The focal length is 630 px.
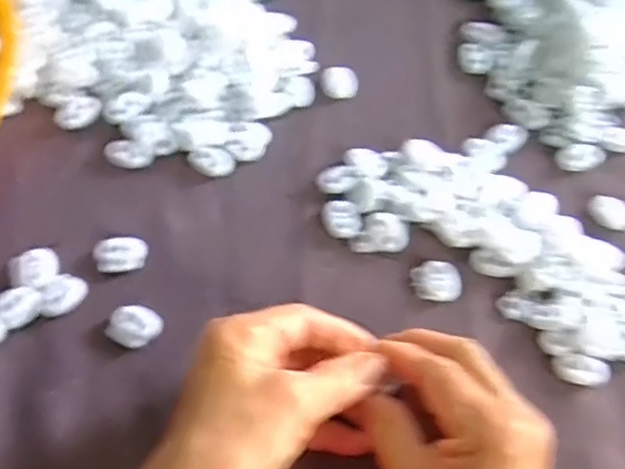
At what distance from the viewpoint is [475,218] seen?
350mm

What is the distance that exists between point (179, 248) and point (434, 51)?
210 millimetres

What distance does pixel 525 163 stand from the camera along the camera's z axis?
38.0cm

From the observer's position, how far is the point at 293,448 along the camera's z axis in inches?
9.91

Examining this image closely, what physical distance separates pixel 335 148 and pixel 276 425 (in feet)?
0.604

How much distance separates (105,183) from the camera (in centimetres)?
36.9

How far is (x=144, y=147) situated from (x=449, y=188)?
0.179 m

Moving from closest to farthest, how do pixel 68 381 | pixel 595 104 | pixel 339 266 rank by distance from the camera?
pixel 68 381 → pixel 339 266 → pixel 595 104

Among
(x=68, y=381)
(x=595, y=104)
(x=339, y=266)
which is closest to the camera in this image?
(x=68, y=381)

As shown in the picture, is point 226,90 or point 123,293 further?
point 226,90

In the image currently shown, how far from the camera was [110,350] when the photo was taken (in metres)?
0.324

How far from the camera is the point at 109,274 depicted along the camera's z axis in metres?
0.342

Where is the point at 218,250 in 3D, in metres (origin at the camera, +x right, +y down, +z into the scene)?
(-0.052, 0.009, 0.351)

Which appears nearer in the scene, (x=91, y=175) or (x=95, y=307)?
(x=95, y=307)

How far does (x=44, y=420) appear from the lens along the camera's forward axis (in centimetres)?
30.7

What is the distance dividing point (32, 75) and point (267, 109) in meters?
0.146

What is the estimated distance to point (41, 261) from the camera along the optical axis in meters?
0.340

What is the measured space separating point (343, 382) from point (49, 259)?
0.580 feet

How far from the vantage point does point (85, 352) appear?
1.060 ft

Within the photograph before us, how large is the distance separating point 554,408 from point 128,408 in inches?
8.38

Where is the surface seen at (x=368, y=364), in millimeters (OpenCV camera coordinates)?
(26, 59, 290)

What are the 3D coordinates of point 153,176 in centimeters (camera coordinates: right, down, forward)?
(-9.3, -3.4, 37.2)

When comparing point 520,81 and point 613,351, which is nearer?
point 613,351
